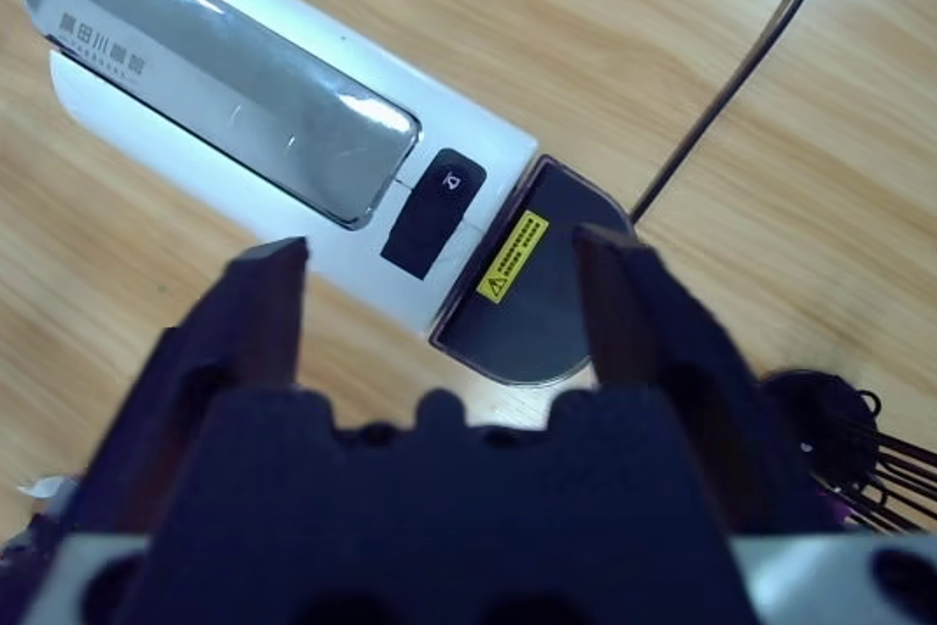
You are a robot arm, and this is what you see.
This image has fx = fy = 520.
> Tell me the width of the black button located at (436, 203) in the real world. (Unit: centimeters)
The black button located at (436, 203) has a width of 2.0 centimeters.
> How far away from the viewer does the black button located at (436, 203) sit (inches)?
The black button located at (436, 203) appears at a camera distance of 7.6 inches.
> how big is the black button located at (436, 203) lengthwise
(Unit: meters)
The overall length of the black button located at (436, 203) works out to 0.048 meters.
